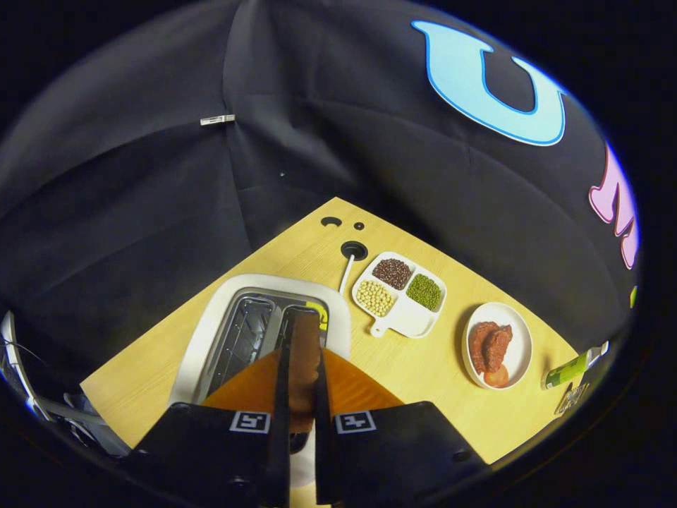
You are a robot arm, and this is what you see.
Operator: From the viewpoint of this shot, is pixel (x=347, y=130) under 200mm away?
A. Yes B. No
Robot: B
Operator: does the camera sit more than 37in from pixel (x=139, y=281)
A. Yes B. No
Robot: B
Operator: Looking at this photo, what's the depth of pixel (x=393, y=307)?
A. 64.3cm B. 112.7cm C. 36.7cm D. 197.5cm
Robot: C
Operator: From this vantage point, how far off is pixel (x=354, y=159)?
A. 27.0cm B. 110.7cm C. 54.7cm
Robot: C
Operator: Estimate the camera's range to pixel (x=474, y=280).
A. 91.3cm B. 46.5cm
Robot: B
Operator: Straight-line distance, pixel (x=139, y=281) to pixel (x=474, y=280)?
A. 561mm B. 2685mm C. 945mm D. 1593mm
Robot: C
